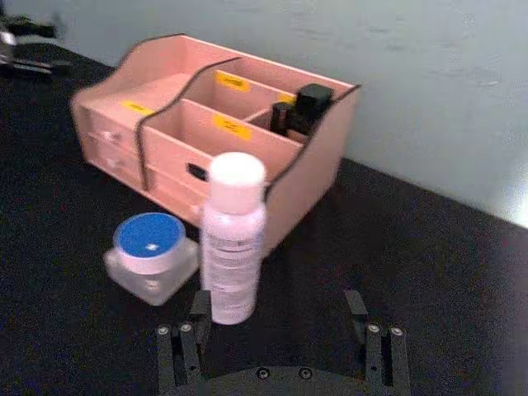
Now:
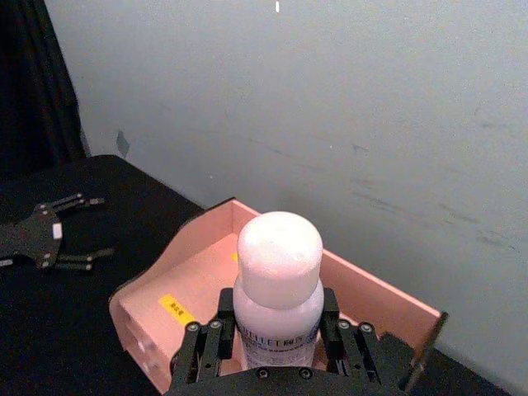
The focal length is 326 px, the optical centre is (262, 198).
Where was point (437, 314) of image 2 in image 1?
[351, 86]
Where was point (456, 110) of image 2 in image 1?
out of view
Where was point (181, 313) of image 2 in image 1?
[141, 109]
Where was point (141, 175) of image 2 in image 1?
[84, 57]
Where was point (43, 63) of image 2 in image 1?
out of view
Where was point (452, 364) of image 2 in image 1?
[368, 169]
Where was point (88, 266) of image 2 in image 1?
[49, 71]
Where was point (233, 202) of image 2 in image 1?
[184, 37]
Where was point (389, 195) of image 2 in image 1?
[321, 23]
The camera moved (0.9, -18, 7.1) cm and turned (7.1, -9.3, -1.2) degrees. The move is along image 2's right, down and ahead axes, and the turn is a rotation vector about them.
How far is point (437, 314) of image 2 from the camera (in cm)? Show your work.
Same point in image 1: (351, 86)
Lens distortion: small
Without the rotation = (351, 86) rotated by (-7.1, 9.3, 1.2) degrees = (409, 127)
Shift in y = 127 - 314 = -187 px
Pixels from centre = 127 - 198 = -71 px
Depth = (focal length × move down - pixels from centre × move ahead) / shift = (326 × (-18) - (-71) × 7.1) / (-187) = (-5868 - (-504.1)) / (-187) = -5363.9 / (-187) = 28.7 cm
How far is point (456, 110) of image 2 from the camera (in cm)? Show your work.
Same point in image 1: out of view, so can't triangulate
Depth ≈ 30.0 cm
